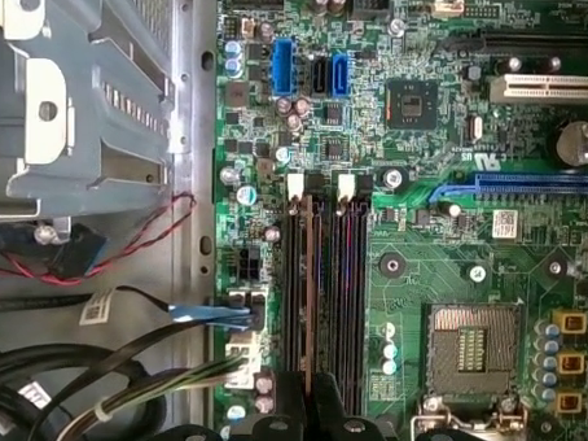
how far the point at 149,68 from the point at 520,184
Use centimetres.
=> Around 16 centimetres.
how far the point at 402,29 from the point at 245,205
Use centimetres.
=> Around 10 centimetres.
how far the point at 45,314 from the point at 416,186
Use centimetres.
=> Around 18 centimetres.
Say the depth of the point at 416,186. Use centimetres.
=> That's 23 centimetres.
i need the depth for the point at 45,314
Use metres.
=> The camera is 0.24 metres from the point at 45,314.
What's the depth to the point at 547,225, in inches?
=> Estimated at 9 inches.
